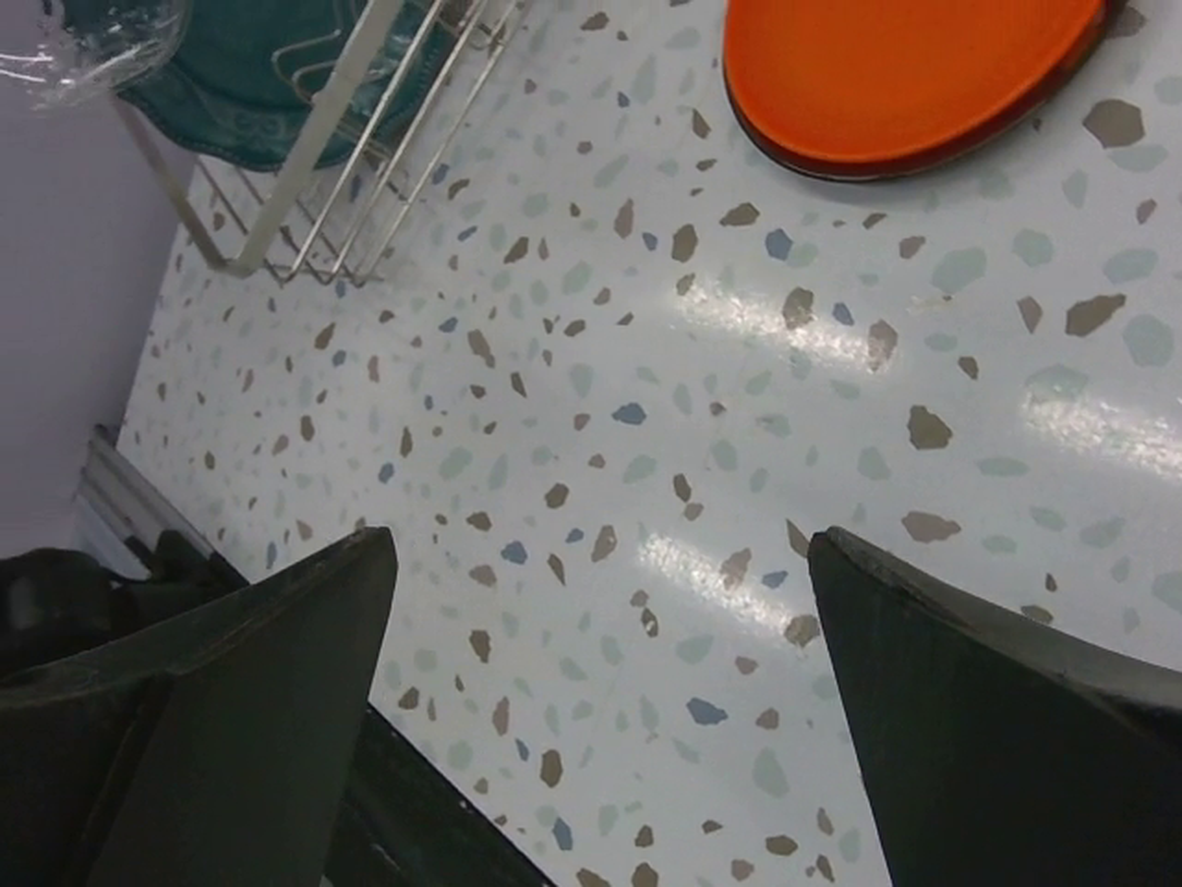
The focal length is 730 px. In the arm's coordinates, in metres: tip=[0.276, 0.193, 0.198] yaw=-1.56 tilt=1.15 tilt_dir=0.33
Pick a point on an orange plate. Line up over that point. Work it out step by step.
Orange plate: at (846, 87)
Spot straight below the gripper: (859, 562)
Offset right in the image ≈ 0.014 m
Offset up in the image ≈ 0.198 m
Image right, in the arm's axes = (cos(yaw), sin(yaw)) = (cos(-1.56), sin(-1.56)) = (0.011, -1.000)
Image up, in the arm's axes = (-sin(yaw), cos(yaw)) = (1.000, 0.011)
Move = offset right × image right + offset up × image up = 0.014 × (0.011, -1.000) + 0.198 × (1.000, 0.011) = (0.198, -0.012) m
Target = tip + move = (0.276, 0.193) + (0.198, -0.012) = (0.474, 0.181) m
Length of the move = √(0.198² + (-0.012)²) = 0.198 m
Lined up before moving (within 0.02 m)? 0.198 ≥ 0.02, so no
